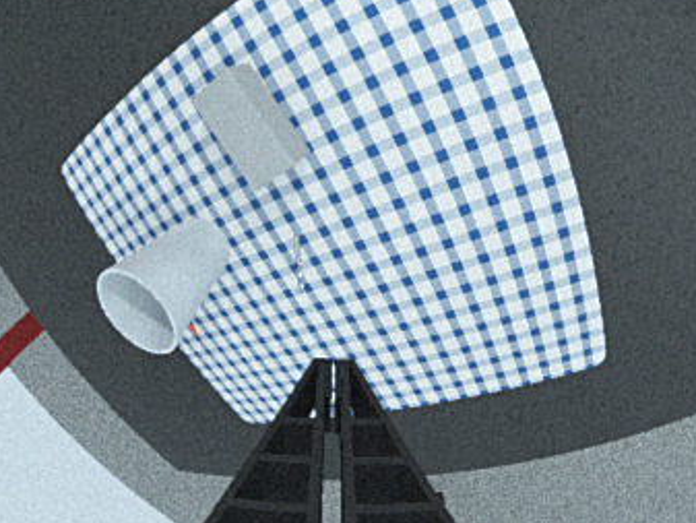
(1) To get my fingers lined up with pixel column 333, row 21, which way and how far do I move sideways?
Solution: left by 0.2 cm
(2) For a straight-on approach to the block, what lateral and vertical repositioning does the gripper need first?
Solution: left by 5.8 cm, up by 7.3 cm
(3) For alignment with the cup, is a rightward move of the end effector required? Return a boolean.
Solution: false
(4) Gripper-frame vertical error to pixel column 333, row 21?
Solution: up by 14.5 cm
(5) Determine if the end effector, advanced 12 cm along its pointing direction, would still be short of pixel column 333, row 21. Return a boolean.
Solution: true
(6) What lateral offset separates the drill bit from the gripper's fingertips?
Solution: left by 3.5 cm
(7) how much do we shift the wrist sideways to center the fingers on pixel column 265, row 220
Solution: left by 6.2 cm
